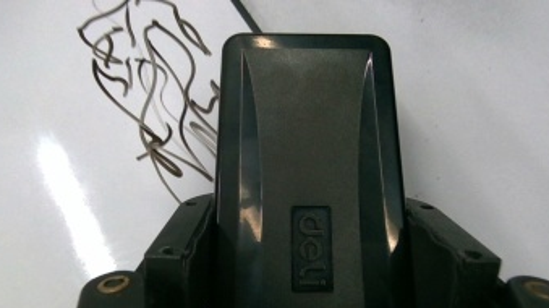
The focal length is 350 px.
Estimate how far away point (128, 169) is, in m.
0.130
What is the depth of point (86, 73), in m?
0.141
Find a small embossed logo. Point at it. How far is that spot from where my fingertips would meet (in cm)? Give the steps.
Where the fingertips would meet: at (296, 215), depth ~ 11.2 cm
Small embossed logo: at (313, 261), depth ~ 7.5 cm
Ahead = object depth - fingertip depth = 7.5 - 11.2 = -3.7 cm
Right of the fingertips ~ 0.1 cm
Down from the fingertips ~ 0.8 cm
Straight-line distance = sqrt(ahead**2 + right**2 + down**2) = sqrt((-3.7)**2 + 0.1**2 + 0.8**2) = 3.8 cm
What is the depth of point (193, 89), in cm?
13.9
